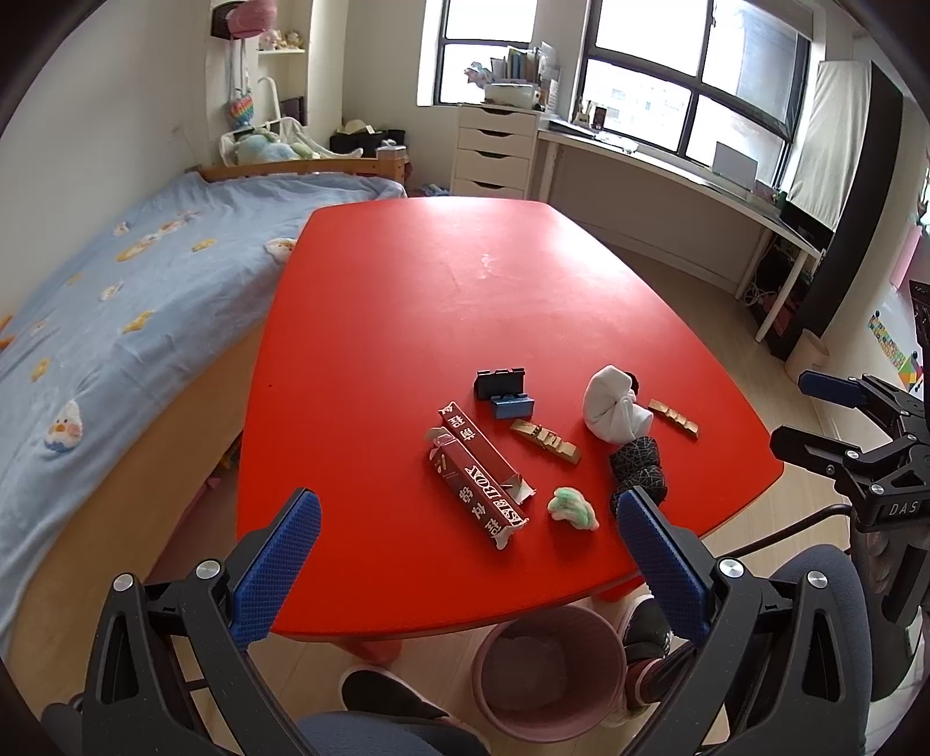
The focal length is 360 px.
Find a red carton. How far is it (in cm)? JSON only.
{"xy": [469, 481], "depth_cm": 22.9}
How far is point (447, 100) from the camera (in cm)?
175.1
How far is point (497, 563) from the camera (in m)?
0.21
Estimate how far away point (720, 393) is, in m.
0.34
